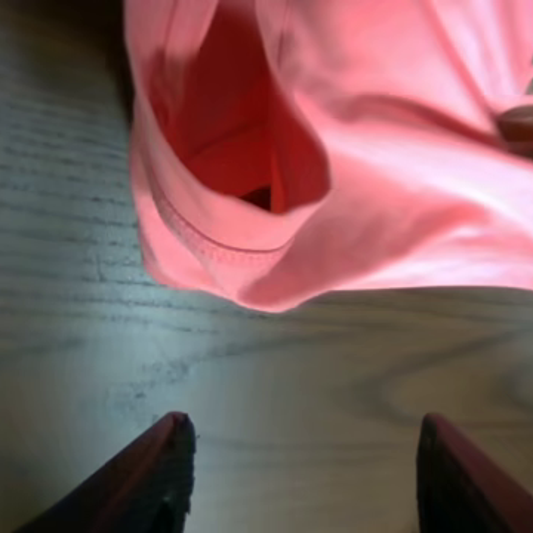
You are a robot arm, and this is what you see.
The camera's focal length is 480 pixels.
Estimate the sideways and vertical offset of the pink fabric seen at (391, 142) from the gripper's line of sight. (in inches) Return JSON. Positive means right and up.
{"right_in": 1.2, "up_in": 1.6}
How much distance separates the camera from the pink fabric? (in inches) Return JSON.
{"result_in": 6.2}
